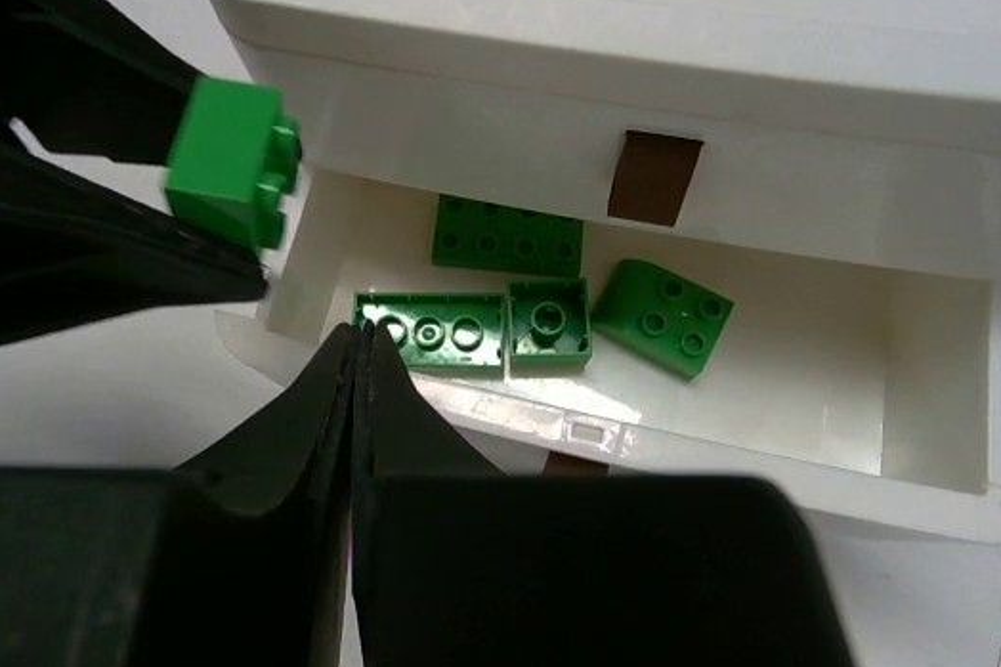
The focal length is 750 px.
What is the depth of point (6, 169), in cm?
14.8
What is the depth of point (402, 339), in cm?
30.0
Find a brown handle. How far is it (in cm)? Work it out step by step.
Location: (661, 176)
Edges: (616, 168), (686, 186)
Apparent span = √((686 - 616)² + (186 - 168)²) = 72 px
Actual span ≈ 2.0 cm
Depth = focal length × actual span / apparent span = 750 × 2.0 / 72 = 20.8 cm
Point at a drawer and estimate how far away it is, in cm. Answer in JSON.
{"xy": [700, 450], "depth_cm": 23.2}
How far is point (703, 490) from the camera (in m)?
0.03
